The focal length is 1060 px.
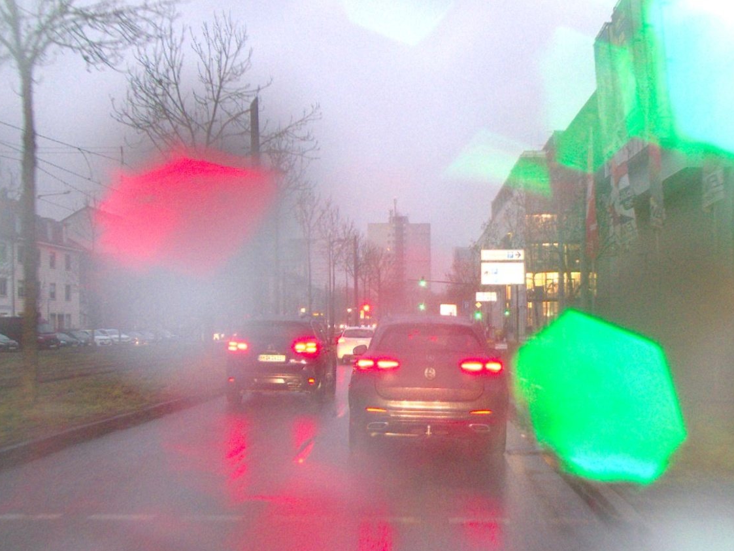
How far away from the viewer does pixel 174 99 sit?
2914cm

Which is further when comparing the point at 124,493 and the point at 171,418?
the point at 171,418

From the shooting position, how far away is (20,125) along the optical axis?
16.1 m

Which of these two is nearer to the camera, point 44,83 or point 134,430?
point 134,430

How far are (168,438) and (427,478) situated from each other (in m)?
4.45

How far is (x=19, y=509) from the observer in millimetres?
9168

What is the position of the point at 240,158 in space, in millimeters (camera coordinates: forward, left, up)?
(29463, 3462, 3061)

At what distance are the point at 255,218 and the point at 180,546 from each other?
28050 millimetres

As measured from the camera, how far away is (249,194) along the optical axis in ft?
140

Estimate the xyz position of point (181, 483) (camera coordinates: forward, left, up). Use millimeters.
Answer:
(10070, 1743, -1871)

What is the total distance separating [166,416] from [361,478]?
22.6 feet

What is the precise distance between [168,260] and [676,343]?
32.3 meters

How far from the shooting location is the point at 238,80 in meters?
30.3

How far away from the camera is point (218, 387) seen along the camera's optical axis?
23080 mm

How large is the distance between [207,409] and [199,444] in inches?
233

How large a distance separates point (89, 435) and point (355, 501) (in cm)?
444

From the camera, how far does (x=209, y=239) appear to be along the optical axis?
2907 centimetres

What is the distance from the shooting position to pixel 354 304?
454 inches

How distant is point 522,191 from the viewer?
48643mm

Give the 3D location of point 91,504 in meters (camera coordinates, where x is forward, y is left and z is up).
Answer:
(9.04, 2.31, -1.84)

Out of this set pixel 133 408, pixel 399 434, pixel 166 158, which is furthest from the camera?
pixel 166 158

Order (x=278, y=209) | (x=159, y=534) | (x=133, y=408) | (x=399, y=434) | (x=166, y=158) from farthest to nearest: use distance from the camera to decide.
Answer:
(x=278, y=209) → (x=166, y=158) → (x=133, y=408) → (x=399, y=434) → (x=159, y=534)

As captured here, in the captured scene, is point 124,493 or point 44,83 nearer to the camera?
point 124,493
